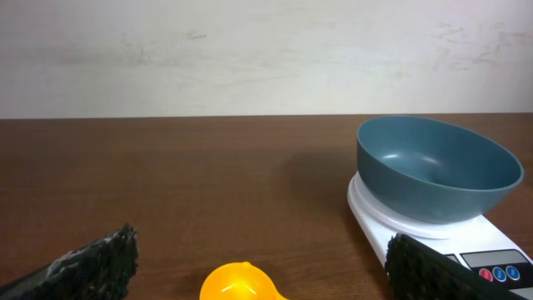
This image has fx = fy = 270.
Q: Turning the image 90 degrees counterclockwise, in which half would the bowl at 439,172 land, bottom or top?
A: Top.
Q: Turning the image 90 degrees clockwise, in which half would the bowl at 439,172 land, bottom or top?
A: Bottom.
